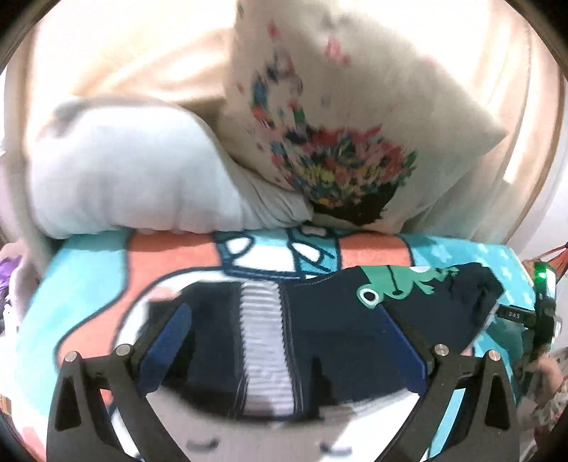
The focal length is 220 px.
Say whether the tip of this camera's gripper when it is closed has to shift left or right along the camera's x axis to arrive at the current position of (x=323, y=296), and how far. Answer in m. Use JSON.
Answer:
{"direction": "right", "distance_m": 0.044}

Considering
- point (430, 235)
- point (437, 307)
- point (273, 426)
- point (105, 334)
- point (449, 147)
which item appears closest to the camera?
point (273, 426)

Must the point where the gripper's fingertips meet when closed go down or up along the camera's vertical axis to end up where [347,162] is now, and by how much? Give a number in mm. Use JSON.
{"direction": "up", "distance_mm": 112}

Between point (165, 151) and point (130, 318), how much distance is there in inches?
6.85

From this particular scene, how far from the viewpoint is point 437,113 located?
0.487 feet

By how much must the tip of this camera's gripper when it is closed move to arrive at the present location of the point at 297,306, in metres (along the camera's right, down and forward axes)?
(0.015, 0.032, 0.079)

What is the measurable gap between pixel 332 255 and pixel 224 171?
6.83 inches

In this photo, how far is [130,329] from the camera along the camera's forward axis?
167 millimetres

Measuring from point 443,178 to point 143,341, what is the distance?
33.3 cm

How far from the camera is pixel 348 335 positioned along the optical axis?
0.192 meters

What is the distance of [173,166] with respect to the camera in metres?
0.188

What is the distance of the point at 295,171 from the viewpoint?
0.230 metres

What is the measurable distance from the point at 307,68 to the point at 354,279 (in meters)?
0.230

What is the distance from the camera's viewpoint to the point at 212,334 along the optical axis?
0.171 m

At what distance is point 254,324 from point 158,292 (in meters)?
0.114

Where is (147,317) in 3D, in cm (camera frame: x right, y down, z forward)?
(-13.7, 8.1, 18.2)

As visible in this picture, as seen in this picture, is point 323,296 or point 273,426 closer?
point 273,426

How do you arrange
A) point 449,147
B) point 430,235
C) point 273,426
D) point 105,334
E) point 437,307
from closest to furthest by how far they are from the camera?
1. point 273,426
2. point 105,334
3. point 449,147
4. point 437,307
5. point 430,235

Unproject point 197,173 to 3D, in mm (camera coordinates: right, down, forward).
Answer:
(-86, -66, 205)

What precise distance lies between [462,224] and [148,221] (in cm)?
58.0

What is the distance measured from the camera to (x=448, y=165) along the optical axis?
200mm

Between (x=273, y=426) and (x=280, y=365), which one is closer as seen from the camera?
(x=273, y=426)

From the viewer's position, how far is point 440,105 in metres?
0.142

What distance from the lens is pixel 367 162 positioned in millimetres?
202

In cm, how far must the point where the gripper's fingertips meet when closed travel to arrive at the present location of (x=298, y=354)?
7.8

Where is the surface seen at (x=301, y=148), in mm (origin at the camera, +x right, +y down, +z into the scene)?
(19, -90, 204)

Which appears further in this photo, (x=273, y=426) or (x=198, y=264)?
(x=198, y=264)
